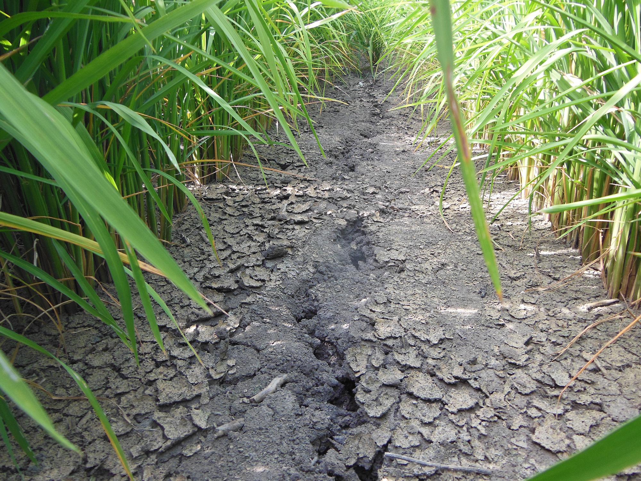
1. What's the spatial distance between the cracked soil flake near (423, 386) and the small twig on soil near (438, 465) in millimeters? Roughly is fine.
49
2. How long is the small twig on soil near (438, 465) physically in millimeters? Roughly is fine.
53
